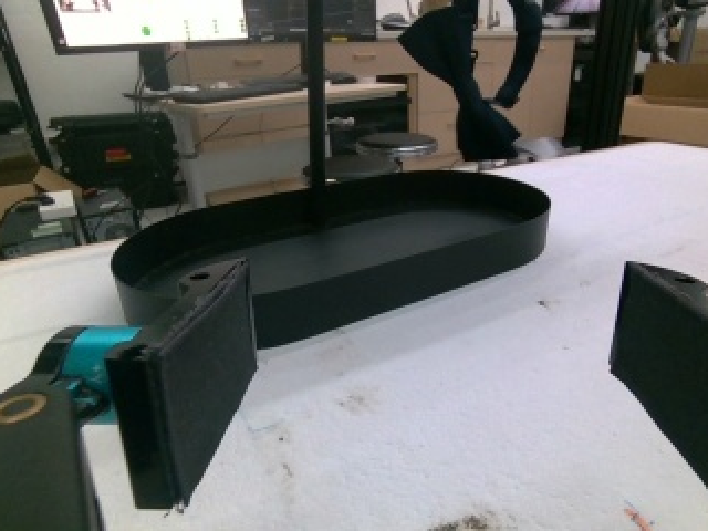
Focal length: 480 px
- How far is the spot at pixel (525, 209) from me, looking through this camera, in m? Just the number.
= 0.383
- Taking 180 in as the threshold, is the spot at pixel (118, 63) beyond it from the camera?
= No.
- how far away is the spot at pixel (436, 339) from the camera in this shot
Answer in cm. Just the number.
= 24.6
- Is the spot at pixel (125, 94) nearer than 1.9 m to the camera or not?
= No.
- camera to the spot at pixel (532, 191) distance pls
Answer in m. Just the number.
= 0.374
